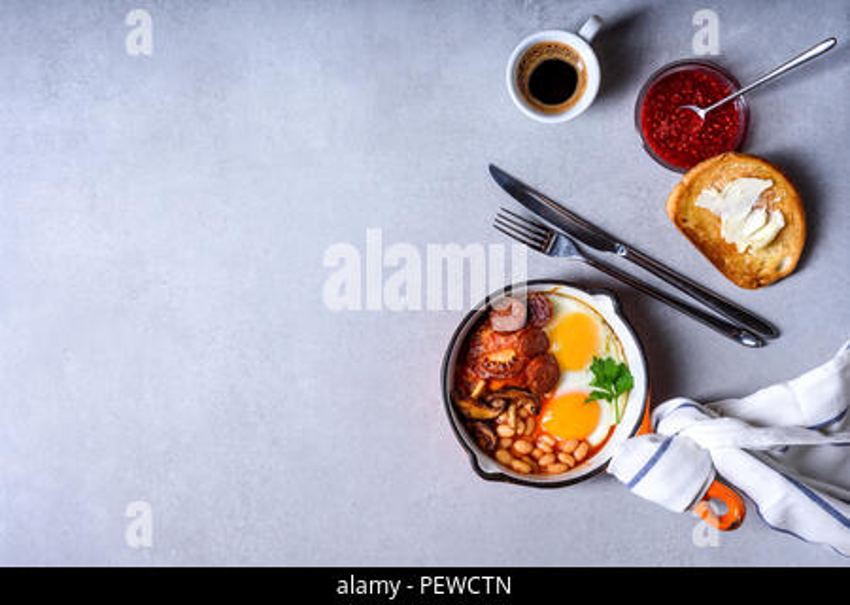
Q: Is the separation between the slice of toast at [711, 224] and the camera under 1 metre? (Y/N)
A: Y
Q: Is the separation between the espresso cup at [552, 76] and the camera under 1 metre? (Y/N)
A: Y
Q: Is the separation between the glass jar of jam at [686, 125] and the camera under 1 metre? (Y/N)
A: Y
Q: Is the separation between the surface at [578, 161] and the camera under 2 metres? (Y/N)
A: Y
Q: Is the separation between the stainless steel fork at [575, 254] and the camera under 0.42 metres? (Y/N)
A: N
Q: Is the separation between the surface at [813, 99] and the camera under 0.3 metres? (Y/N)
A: N
